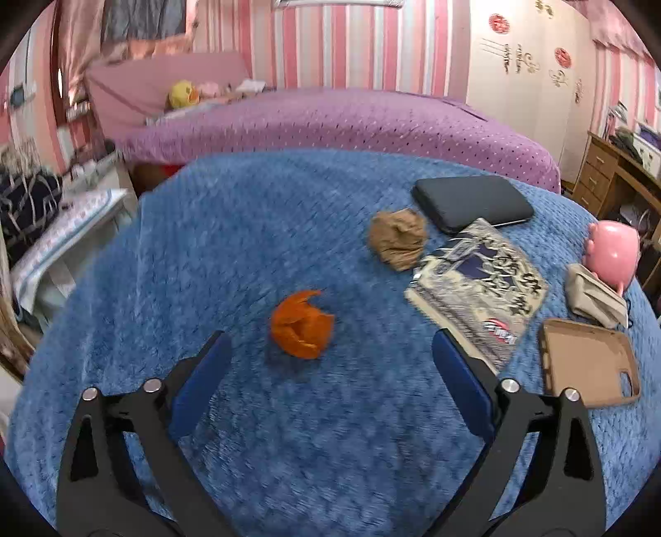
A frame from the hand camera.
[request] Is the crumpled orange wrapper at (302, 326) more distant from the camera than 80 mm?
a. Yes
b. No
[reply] a. Yes
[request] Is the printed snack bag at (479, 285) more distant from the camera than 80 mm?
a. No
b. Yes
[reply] b. Yes
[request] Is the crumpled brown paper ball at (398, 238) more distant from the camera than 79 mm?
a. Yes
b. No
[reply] a. Yes
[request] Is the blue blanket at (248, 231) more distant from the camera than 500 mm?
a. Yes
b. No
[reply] b. No
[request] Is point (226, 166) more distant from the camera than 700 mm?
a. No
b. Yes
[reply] a. No
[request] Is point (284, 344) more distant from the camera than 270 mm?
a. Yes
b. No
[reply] b. No
